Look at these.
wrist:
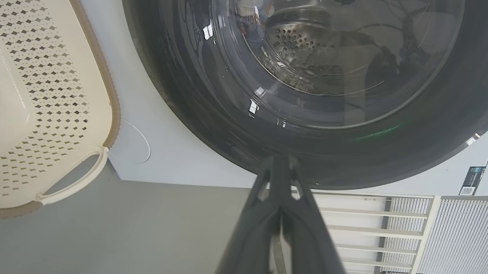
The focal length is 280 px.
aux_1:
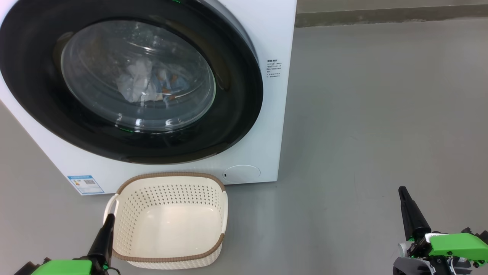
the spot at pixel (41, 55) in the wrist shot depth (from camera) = 41.5 centimeters
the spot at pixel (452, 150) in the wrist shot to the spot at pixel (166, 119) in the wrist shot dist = 41.4 centimeters
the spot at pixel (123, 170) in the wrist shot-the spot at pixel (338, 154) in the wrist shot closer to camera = the spot at pixel (338, 154) in the wrist shot
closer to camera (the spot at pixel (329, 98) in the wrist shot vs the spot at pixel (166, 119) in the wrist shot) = the spot at pixel (329, 98) in the wrist shot
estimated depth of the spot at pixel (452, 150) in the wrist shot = 31.1 centimeters
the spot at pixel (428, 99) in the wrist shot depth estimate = 30.6 centimeters
